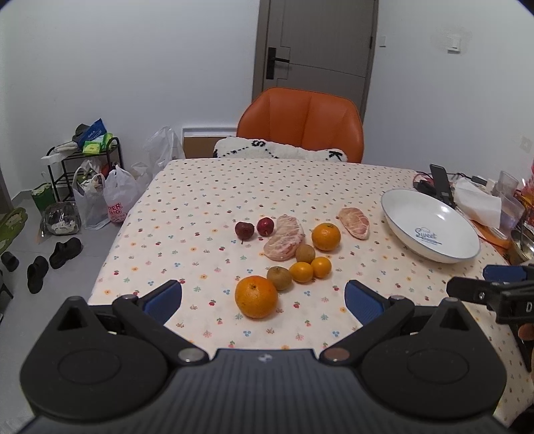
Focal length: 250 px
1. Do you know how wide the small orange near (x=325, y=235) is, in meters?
approx. 0.039 meters
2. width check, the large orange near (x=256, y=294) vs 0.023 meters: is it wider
yes
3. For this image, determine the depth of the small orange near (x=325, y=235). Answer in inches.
approx. 12.4 inches
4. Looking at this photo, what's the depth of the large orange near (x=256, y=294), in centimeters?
approx. 22.4 centimeters
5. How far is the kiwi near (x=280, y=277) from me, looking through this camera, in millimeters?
approx. 260 millimeters
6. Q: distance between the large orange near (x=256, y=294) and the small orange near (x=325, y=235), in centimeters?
approx. 13.5 centimeters
